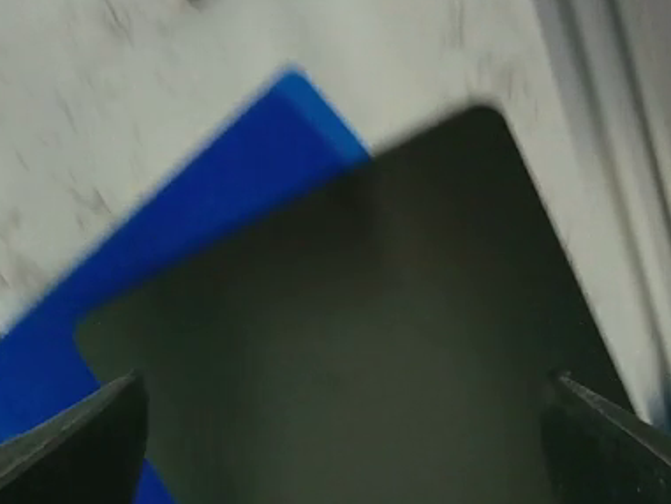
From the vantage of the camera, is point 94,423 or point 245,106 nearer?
point 94,423

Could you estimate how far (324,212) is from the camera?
310 millimetres

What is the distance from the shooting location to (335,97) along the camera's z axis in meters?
0.310

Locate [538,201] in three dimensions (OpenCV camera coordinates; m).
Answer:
(0.095, -0.023, 0.323)

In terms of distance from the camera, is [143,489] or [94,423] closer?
[94,423]

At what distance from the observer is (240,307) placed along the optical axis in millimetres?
310

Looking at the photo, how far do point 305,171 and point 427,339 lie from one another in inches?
3.78

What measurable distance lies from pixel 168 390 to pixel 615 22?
0.278 metres

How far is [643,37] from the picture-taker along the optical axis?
1.132ft

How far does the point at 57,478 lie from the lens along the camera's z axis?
102mm

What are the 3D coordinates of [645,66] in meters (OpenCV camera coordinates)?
(0.156, -0.093, 0.348)

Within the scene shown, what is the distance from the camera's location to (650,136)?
1.161 ft

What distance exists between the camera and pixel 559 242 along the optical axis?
32.6cm

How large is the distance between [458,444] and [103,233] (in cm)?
19.3

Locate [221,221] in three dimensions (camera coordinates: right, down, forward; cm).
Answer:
(-5.1, -1.3, 30.8)

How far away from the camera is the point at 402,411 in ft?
1.065

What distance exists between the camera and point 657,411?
34.5 centimetres

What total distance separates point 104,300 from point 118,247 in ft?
0.079

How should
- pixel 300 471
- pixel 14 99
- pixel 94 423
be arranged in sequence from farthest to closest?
1. pixel 300 471
2. pixel 14 99
3. pixel 94 423

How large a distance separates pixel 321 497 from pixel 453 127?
0.603 ft

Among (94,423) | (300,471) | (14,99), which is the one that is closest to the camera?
(94,423)

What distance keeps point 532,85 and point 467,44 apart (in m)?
0.036
